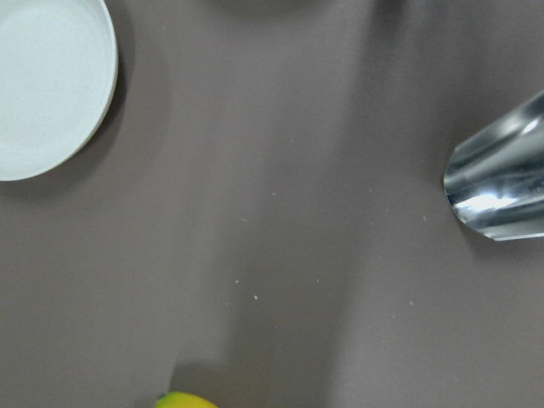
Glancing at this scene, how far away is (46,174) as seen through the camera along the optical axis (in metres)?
0.356

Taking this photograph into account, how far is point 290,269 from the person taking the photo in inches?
12.34

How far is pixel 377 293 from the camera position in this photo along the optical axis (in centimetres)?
30.1

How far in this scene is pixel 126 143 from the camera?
0.342 m

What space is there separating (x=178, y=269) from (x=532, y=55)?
320mm

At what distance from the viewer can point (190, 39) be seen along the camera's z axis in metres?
0.335

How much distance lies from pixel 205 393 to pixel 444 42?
0.336 m

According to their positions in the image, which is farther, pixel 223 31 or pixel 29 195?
pixel 29 195

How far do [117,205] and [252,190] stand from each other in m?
0.121

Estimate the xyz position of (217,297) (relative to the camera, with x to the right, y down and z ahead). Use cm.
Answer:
(-4.5, 7.9, 32.3)

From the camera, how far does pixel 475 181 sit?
0.271 metres

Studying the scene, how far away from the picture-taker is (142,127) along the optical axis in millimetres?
340

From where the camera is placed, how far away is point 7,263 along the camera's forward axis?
14.15 inches

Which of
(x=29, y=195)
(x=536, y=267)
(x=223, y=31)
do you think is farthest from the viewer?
(x=29, y=195)

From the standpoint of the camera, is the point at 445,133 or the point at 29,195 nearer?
the point at 445,133

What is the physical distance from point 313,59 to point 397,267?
176 millimetres

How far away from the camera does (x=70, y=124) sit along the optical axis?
1.147 feet

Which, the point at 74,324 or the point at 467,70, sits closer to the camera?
the point at 467,70

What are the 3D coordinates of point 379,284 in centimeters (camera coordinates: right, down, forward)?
(8.2, 6.3, 30.1)

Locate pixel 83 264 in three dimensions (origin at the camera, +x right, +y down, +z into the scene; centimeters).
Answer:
(-16.6, 5.5, 34.6)

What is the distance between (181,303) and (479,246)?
0.238 metres

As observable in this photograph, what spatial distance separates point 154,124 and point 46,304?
18.9 cm

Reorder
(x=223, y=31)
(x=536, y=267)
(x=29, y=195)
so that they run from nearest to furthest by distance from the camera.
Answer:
(x=536, y=267) → (x=223, y=31) → (x=29, y=195)
